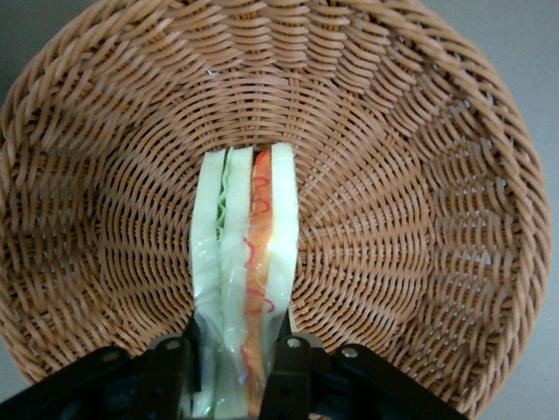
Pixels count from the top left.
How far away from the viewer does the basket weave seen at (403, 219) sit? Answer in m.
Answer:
0.205
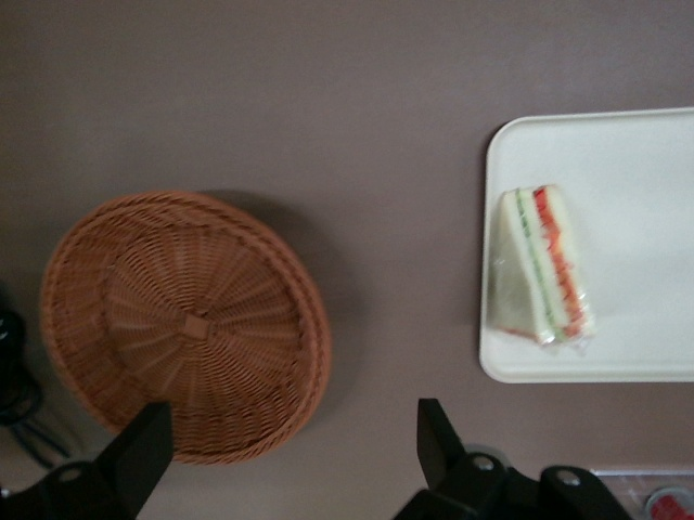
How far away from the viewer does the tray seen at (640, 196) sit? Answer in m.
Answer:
0.388
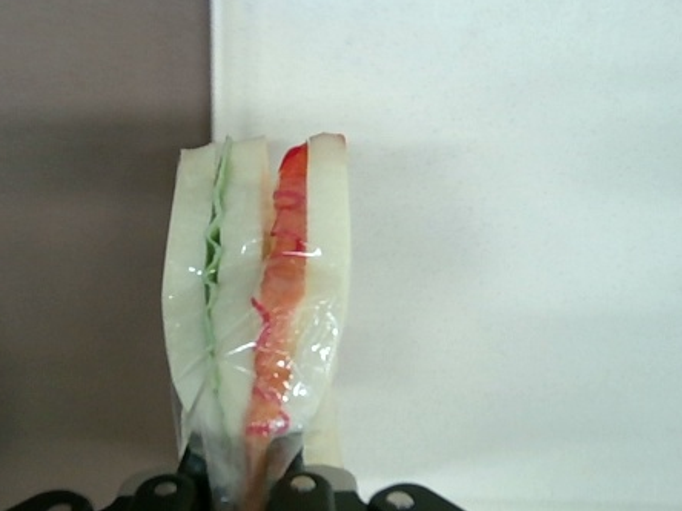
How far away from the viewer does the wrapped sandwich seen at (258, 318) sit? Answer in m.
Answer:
0.135
